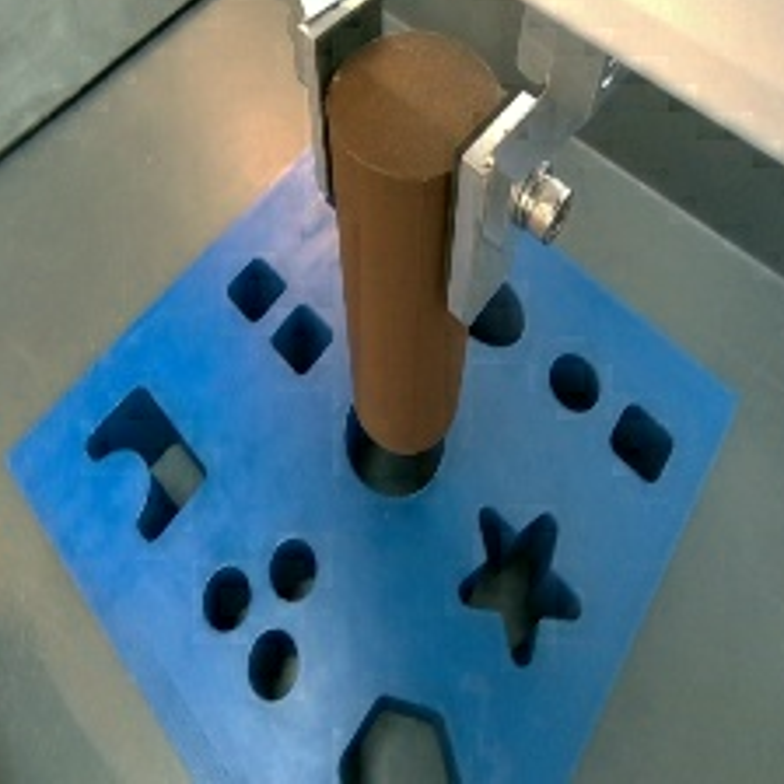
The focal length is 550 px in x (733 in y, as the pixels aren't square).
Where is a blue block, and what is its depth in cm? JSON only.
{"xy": [208, 439], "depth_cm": 23.6}
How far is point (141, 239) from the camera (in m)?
0.34
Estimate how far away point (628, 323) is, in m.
0.26
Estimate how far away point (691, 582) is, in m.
0.26
